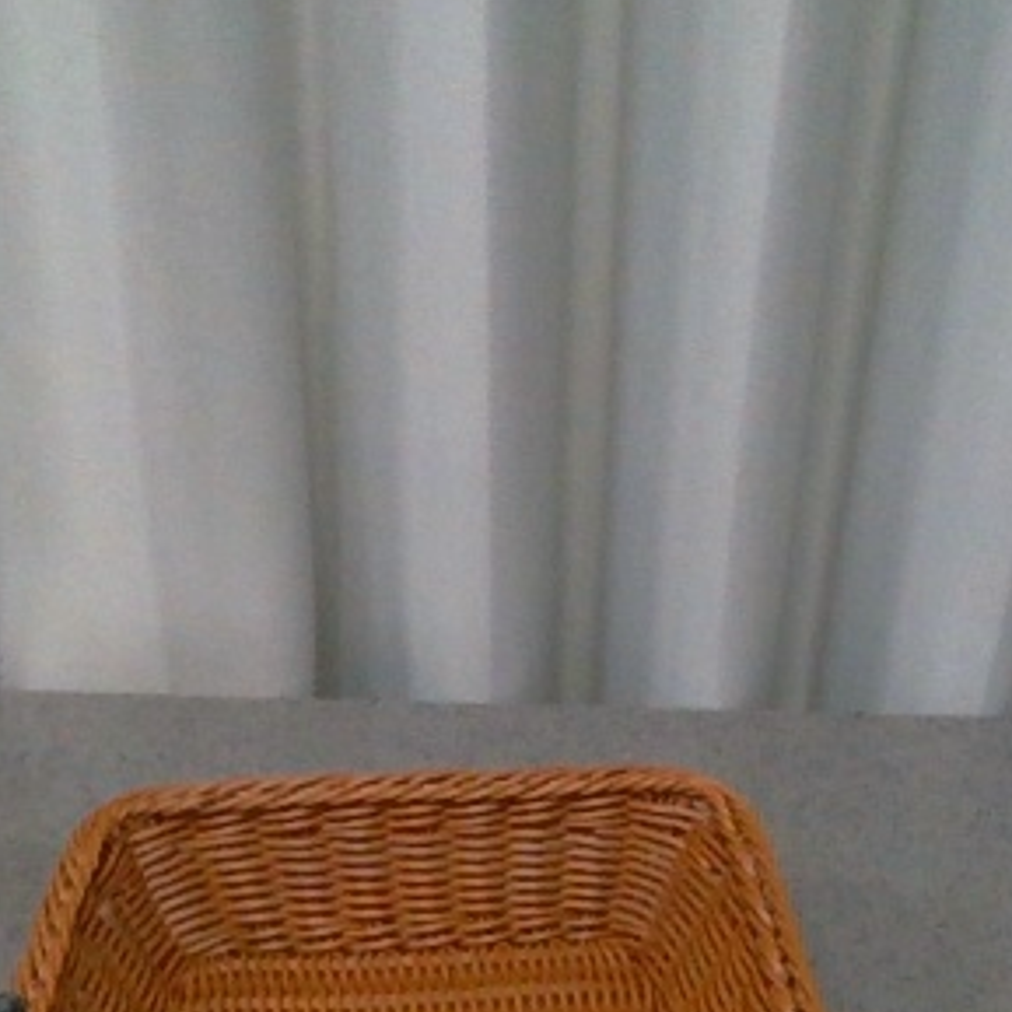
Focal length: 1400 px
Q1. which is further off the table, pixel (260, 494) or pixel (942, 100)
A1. pixel (942, 100)

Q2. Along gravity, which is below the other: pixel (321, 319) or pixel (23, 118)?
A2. pixel (321, 319)

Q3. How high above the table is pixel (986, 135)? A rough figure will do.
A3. about 27 centimeters

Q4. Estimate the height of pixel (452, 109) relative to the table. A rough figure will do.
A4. about 28 centimeters

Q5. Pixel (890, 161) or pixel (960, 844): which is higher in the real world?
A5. pixel (890, 161)

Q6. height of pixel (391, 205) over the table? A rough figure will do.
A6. about 24 centimeters

